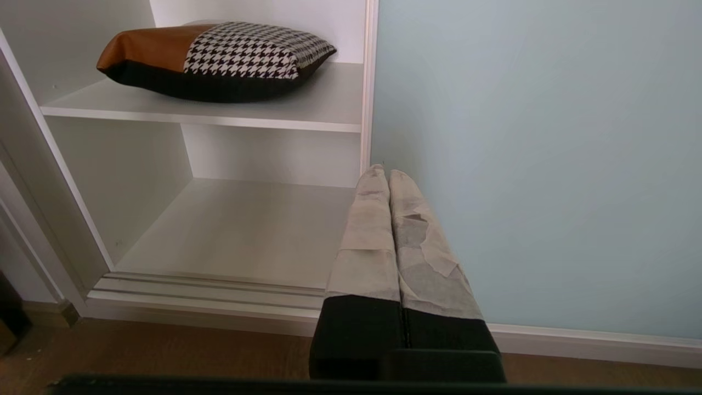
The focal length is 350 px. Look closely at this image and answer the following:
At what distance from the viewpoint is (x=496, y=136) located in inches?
21.92

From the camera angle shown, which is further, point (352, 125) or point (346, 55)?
point (346, 55)

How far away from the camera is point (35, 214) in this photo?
0.726 metres

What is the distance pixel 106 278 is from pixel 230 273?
316 mm

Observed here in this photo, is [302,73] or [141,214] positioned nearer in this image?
[302,73]

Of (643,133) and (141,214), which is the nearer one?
(643,133)

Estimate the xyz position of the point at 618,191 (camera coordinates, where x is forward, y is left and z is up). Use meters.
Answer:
(0.598, -0.472, 0.012)

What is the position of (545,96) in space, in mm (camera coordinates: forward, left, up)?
(516, -297, 151)

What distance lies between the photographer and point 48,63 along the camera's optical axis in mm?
709

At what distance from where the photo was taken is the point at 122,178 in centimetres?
93.6

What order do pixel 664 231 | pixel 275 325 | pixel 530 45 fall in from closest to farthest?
pixel 530 45 < pixel 664 231 < pixel 275 325

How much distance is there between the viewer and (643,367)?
32.28 inches

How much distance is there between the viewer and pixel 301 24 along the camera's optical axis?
1.000 metres

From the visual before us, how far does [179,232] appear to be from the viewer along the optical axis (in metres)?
1.044

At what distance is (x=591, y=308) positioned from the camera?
76.9 cm

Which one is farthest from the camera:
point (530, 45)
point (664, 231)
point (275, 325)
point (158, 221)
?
point (158, 221)

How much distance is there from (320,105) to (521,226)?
0.460 metres

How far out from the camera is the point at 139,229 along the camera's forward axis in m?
1.015

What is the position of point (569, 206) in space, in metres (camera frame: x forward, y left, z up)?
(0.622, -0.399, -0.015)

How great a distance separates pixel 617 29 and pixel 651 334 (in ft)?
2.432

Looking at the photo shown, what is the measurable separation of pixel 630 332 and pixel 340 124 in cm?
83.5

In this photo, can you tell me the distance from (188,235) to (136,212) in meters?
0.154

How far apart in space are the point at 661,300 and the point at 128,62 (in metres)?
1.213
